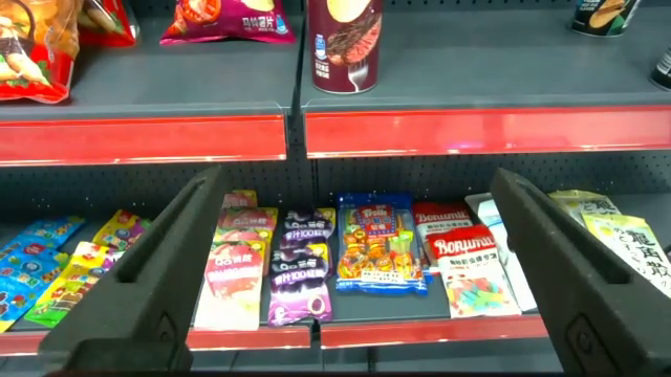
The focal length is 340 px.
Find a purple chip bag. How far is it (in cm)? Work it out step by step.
Position in the image: (299, 268)
Endpoints: (272, 288), (324, 283)
Size in the image = sqrt((324 - 272)^2 + (288 - 283)^2) = 52 px
Real size ≈ 9.5 cm
Depth = focal length * real size / size in the image = 340 * 9.5 / 52 = 62.1 cm
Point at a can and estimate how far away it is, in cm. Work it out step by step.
Position in the image: (343, 20)
Endpoints: (310, 47), (379, 47)
Size in the image = 379 - 310 = 69 px
Real size ≈ 6.1 cm
Depth = focal length * real size / size in the image = 340 * 6.1 / 69 = 30.1 cm
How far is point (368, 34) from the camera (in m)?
0.284
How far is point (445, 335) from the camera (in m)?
0.592
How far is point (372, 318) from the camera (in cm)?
58.1
